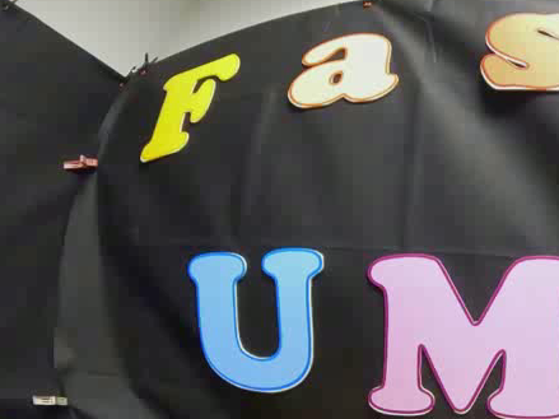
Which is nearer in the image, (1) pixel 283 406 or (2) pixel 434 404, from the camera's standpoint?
(2) pixel 434 404

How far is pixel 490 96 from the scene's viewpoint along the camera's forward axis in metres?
0.663

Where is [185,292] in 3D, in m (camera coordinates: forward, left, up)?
(0.905, 0.221, -0.194)

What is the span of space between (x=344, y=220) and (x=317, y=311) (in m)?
0.191

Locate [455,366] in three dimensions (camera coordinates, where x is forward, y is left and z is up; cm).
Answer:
(56.5, -27.4, -28.4)

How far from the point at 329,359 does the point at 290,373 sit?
0.290ft

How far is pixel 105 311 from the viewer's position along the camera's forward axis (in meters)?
1.044

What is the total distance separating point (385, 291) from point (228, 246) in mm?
359

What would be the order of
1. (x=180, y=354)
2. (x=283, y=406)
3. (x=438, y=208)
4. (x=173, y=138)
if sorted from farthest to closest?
(x=173, y=138) > (x=180, y=354) > (x=283, y=406) > (x=438, y=208)

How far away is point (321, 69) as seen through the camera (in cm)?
87.7

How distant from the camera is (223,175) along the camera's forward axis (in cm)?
92.1

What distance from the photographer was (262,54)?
0.985 meters

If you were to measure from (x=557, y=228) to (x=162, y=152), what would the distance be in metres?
0.938

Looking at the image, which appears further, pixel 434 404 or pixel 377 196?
pixel 377 196

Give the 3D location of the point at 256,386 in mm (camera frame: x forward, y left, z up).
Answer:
(762, 67, -389)

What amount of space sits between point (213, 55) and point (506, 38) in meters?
0.753

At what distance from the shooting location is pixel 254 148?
0.895 m

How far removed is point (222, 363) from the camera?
0.815m

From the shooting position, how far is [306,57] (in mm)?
909

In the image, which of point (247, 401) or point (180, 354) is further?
point (180, 354)

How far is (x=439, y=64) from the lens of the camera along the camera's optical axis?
0.732m

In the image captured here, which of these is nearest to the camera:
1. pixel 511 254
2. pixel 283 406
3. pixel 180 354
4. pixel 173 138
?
pixel 511 254

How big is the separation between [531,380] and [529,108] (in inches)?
21.24
